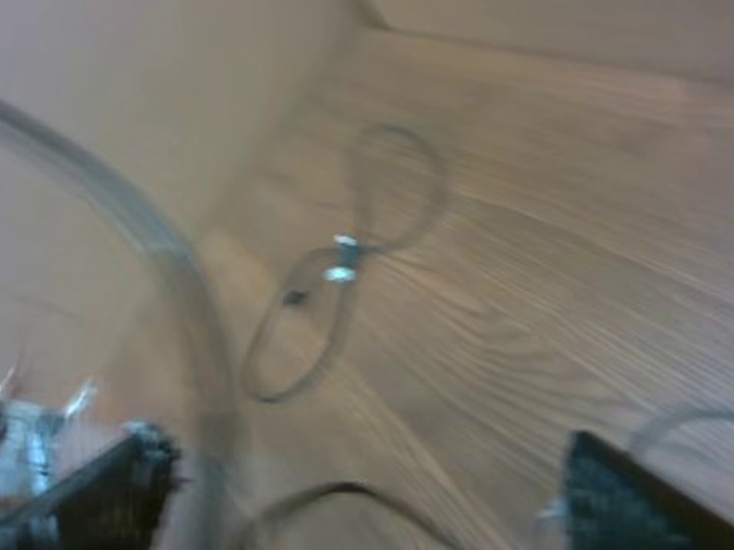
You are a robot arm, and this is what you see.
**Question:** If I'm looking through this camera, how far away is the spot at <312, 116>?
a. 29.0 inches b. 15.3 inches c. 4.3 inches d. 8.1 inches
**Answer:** a. 29.0 inches

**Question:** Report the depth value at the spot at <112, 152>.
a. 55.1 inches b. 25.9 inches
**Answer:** b. 25.9 inches

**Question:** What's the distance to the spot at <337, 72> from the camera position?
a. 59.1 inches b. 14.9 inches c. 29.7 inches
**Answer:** c. 29.7 inches

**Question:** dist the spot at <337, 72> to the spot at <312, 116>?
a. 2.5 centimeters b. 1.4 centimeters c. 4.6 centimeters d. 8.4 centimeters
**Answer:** d. 8.4 centimeters

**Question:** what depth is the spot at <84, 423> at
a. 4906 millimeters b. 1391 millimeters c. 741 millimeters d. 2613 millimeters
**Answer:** c. 741 millimeters

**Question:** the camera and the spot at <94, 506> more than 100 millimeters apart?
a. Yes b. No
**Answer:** b. No

